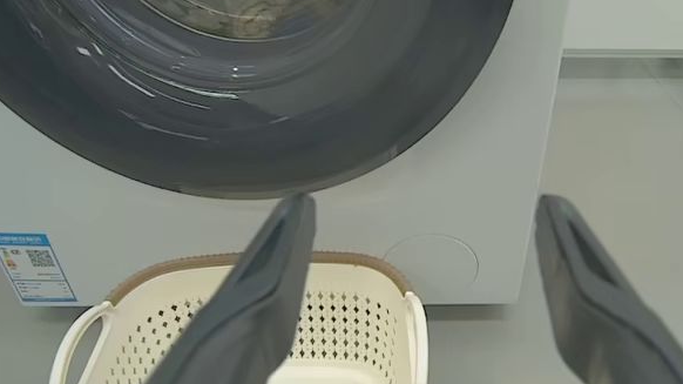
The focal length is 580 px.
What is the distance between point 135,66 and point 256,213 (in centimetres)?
18.2

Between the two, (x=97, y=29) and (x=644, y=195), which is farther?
(x=644, y=195)

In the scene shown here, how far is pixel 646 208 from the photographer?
829 millimetres

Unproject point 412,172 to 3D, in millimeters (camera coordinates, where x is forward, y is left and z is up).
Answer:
(561, -70, 19)

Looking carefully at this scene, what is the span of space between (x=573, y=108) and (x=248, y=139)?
0.796 meters

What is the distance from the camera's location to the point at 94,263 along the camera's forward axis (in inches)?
26.44

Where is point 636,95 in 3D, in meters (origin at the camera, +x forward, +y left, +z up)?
(1.111, -0.612, 0.195)

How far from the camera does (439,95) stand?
451mm

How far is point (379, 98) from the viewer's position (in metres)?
0.465

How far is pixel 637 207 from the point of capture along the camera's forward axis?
0.835m

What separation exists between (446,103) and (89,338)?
51.6 cm

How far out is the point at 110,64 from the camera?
0.515 metres

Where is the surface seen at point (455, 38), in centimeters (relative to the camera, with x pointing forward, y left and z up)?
(42.4, -8.7, 11.7)

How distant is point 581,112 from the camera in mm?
1073

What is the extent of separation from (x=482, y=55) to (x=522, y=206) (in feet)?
0.673

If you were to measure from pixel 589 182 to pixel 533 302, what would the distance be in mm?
290

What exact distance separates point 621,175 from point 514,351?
0.420 m

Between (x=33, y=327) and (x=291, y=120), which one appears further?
(x=33, y=327)

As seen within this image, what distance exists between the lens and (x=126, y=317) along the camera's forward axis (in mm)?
583

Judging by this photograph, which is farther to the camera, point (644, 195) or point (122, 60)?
point (644, 195)

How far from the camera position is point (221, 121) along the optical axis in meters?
0.509
